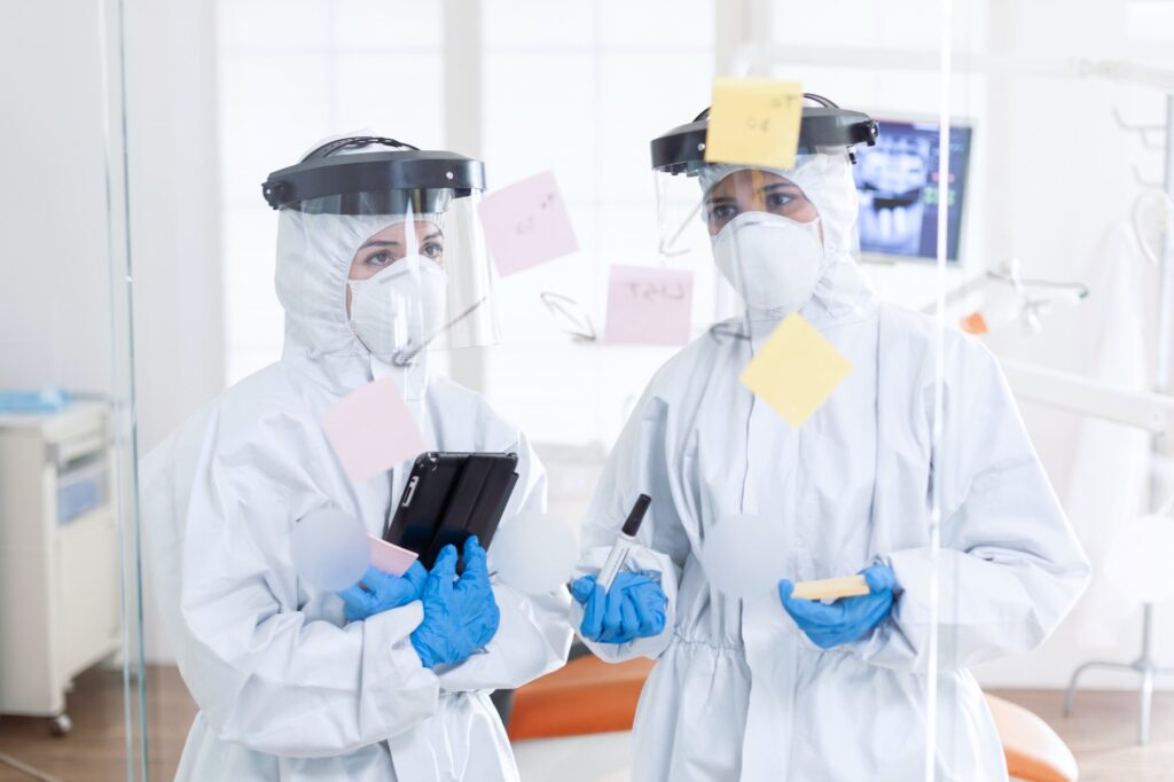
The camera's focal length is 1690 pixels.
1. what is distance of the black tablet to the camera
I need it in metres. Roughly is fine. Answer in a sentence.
The scene depth at the black tablet is 2.1 m.
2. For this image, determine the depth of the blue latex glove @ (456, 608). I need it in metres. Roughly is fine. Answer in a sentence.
In camera coordinates, the blue latex glove @ (456, 608) has a depth of 2.1 m.
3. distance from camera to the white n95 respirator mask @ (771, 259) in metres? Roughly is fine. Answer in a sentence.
The white n95 respirator mask @ (771, 259) lies at roughly 2.1 m from the camera.
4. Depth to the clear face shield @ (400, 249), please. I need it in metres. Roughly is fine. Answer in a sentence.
In this image, the depth of the clear face shield @ (400, 249) is roughly 2.1 m.
